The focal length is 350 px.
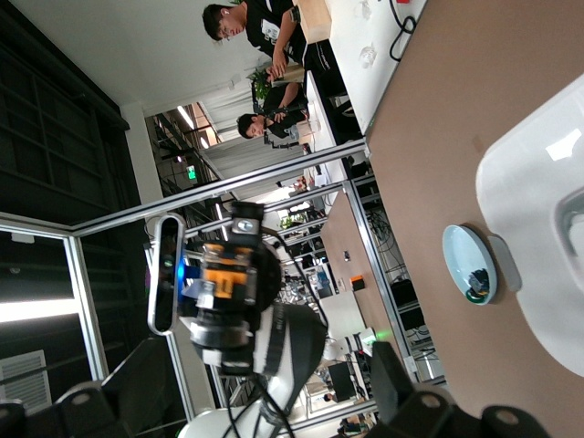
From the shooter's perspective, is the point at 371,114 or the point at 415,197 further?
the point at 371,114

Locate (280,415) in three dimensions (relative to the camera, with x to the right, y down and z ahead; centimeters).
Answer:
(-1.6, 22.5, 40.5)

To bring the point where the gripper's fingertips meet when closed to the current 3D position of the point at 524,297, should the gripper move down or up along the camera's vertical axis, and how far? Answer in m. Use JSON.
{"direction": "down", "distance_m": 0.023}

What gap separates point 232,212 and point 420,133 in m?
0.639

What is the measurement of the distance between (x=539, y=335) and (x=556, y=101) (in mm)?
241

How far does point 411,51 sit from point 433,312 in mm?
791

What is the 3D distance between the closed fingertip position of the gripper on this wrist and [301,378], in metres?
0.274

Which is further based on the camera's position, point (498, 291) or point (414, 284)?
point (414, 284)

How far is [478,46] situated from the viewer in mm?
563

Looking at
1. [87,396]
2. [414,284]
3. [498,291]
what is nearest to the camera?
[87,396]

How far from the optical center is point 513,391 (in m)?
0.781

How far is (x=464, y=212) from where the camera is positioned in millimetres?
767

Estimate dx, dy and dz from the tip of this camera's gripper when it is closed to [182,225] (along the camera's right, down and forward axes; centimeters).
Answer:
(-10.3, -5.4, 19.2)

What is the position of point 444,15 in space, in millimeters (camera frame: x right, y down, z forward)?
(270, -367, 627)

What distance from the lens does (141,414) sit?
0.127 meters

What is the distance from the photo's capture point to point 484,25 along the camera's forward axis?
535mm

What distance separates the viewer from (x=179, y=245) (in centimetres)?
35.2

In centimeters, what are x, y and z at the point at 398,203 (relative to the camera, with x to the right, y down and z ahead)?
(34.6, -5.8, 117.4)

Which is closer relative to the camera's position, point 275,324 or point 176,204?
point 275,324

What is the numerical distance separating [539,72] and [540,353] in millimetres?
489

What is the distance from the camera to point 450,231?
82.6 centimetres

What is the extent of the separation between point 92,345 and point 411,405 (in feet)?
4.620

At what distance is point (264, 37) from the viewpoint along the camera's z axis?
2.668 m

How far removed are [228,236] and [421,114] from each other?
2.089 ft

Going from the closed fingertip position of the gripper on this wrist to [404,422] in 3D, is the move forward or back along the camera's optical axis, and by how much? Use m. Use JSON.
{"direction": "back", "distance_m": 0.069}

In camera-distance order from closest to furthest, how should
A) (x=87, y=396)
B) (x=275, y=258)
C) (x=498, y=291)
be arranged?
1. (x=87, y=396)
2. (x=275, y=258)
3. (x=498, y=291)

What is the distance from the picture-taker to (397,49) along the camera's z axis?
0.851 m
